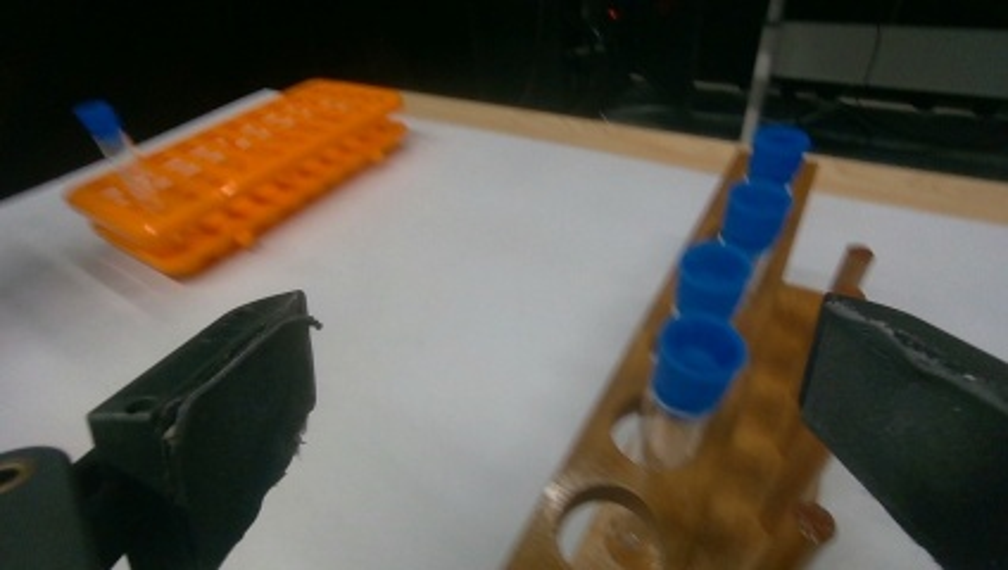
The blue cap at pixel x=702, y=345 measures 1.4cm across.
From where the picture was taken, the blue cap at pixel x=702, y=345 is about 10.4cm away.
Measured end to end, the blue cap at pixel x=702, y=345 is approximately 2.0cm.
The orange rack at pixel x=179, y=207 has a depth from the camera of 33.7cm.
